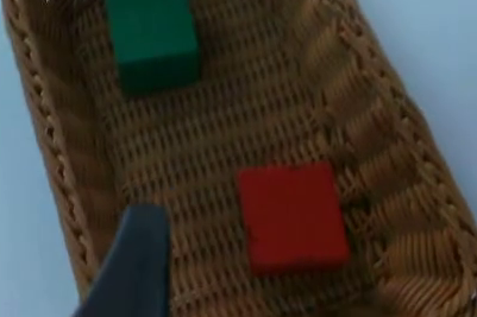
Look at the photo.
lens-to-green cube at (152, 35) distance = 41.9 cm
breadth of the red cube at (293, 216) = 4.8 cm
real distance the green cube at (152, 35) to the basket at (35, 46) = 6.9 cm
